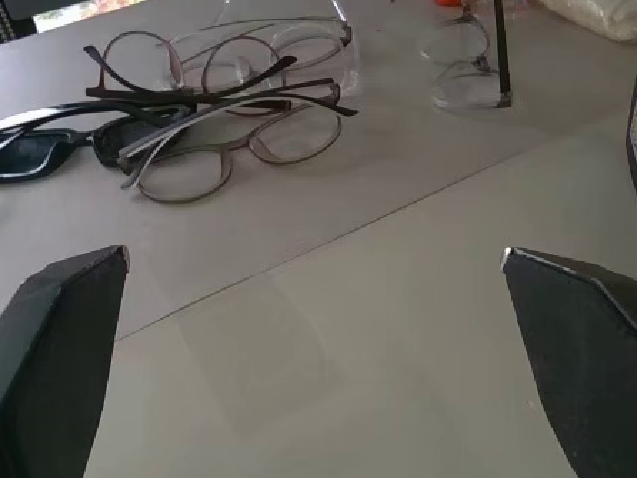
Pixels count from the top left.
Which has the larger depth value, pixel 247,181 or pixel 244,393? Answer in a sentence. Pixel 247,181 is the more distant one.
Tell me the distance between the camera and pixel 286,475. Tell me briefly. About 6.8 inches.
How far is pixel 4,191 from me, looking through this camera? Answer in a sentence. The depth is 11.4 inches.
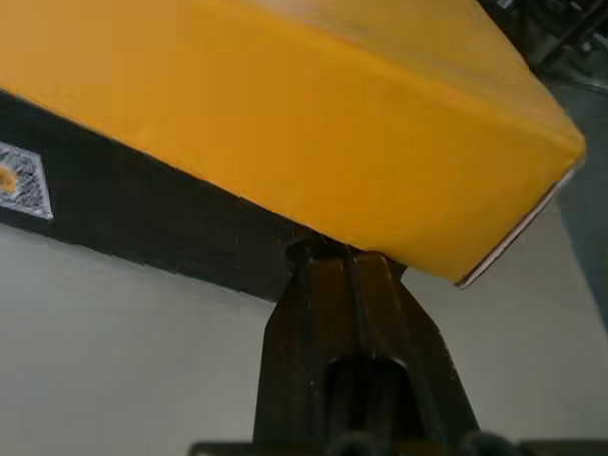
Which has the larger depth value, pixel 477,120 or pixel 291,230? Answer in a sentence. Pixel 291,230 is the more distant one.
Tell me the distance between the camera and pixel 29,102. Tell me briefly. About 3.0 inches.
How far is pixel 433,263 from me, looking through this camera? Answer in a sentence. The depth is 3.2 inches.
